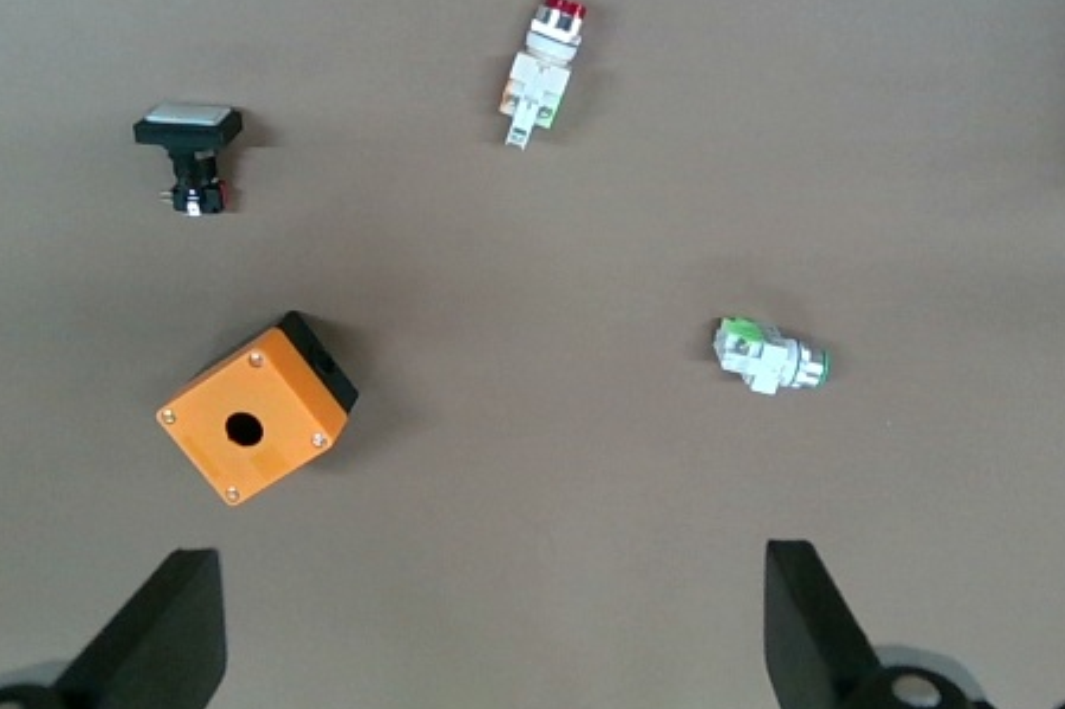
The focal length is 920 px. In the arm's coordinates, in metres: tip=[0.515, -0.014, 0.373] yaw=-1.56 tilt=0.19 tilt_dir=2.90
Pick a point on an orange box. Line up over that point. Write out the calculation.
Orange box: pixel (269, 409)
Where the gripper would land: (569, 151)
Gap right in the image ~ -0.166 m
Gap up in the image ~ -0.129 m
Image right, in the arm's axes = (cos(yaw), sin(yaw)) = (cos(-1.56), sin(-1.56)) = (0.011, -1.000)
Image up, in the arm's axes = (-sin(yaw), cos(yaw)) = (1.000, 0.011)
Move = gap right * image right + gap up * image up = -0.166 * (0.011, -1.000) + (-0.129) * (1.000, 0.011) = (-0.131, 0.165) m
New position = tip + move = (0.515, -0.014) + (-0.131, 0.165) = (0.384, 0.151) m
Distance to move = sqrt((-0.131)**2 + 0.165**2) = 0.211 m
Lined up already (within 0.02 m)? 0.211 >= 0.02, so no
